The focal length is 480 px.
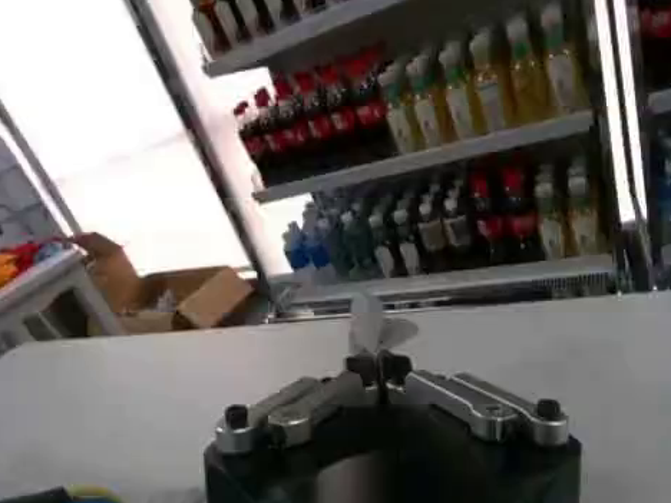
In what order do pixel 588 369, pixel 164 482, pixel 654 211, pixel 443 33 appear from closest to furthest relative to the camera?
1. pixel 588 369
2. pixel 164 482
3. pixel 654 211
4. pixel 443 33

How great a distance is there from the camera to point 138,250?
282.6 cm

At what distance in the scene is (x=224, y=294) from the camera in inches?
87.90

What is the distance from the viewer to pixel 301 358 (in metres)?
0.413

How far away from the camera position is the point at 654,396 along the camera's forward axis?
0.247m

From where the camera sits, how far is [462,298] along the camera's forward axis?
3.850 ft

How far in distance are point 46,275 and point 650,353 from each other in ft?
4.221

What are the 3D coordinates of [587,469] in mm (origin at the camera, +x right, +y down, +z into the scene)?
(126, 109, 226)

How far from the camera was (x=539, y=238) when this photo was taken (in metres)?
1.098

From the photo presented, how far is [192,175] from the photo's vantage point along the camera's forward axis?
2.354 metres

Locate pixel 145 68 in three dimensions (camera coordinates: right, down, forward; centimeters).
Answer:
(-83.4, -80.7, 215.8)

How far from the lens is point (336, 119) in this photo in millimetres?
1173

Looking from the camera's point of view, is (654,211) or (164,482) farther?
(654,211)

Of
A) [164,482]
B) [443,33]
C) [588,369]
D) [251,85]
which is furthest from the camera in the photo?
[251,85]

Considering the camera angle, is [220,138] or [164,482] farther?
[220,138]

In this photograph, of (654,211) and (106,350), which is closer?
(106,350)

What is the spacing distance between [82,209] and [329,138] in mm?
2195

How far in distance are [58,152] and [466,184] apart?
7.882 ft

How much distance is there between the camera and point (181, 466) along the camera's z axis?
0.350 metres

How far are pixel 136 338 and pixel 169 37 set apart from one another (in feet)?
5.928

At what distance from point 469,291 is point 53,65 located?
2.315 meters

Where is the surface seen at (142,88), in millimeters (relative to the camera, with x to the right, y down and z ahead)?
(-871, -739, 2221)

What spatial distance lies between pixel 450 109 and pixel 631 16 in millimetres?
381
